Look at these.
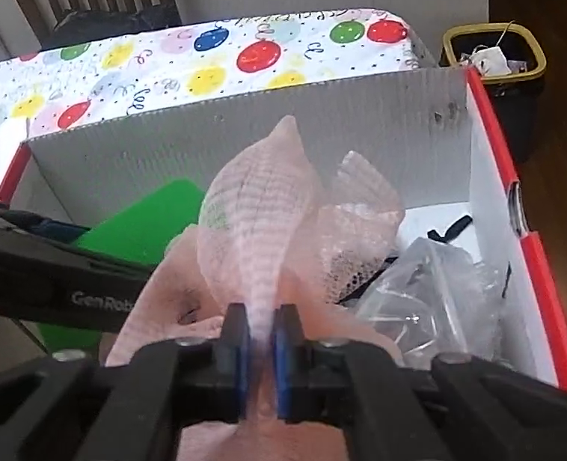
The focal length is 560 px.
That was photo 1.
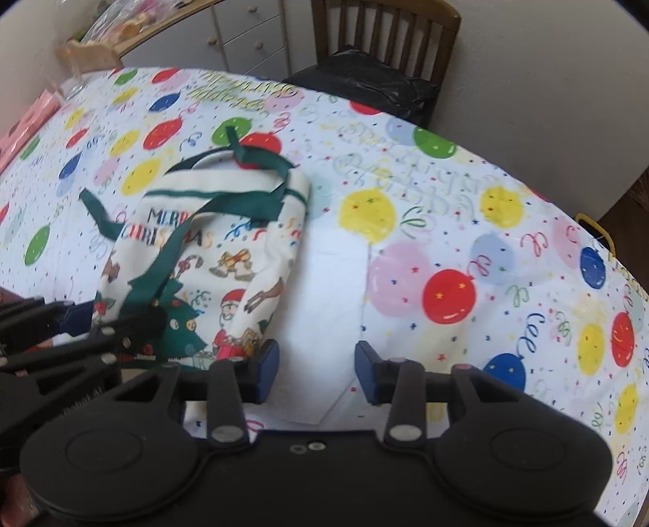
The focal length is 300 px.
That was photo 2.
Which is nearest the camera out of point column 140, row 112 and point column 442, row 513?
Point column 442, row 513.

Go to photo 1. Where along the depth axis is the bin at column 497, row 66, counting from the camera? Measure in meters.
1.186 metres.

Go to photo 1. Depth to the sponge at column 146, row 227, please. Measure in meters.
0.265 metres.

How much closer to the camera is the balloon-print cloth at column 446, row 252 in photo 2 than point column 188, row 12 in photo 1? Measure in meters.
1.073 metres.

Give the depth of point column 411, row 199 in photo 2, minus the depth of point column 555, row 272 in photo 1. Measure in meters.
-0.872 metres.

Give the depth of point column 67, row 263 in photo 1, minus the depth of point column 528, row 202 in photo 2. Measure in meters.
-0.045 metres.

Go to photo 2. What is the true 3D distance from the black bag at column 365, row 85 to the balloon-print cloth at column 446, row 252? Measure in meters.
0.636 metres.

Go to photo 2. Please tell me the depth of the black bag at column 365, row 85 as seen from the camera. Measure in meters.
0.636 metres.

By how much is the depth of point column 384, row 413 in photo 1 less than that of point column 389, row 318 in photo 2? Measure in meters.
0.104 metres.

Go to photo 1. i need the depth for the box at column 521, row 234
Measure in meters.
0.215 metres.

